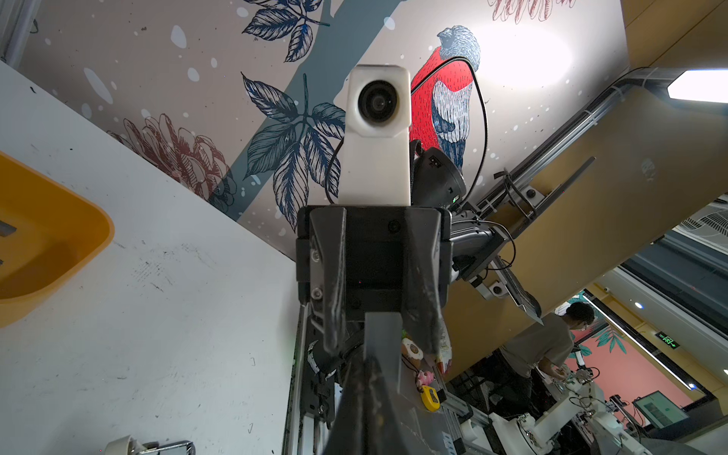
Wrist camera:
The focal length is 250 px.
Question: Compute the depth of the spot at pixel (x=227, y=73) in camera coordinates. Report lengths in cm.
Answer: 53.3

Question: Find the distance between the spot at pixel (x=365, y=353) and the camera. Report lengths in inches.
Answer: 6.0

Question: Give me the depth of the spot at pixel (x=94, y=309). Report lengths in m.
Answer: 0.320

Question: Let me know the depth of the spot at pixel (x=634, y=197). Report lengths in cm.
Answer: 88.4

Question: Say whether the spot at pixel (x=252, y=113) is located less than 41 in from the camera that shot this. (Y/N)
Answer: Y

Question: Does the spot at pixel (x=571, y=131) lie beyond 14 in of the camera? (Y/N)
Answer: Y

